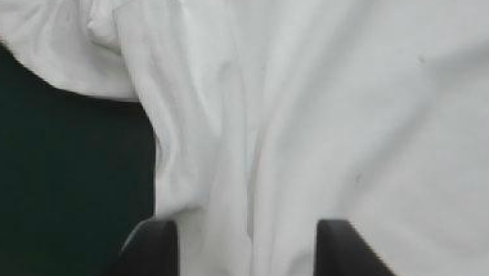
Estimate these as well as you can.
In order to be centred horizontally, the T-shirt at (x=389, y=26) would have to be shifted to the left.
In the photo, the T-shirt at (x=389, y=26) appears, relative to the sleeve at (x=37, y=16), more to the right.
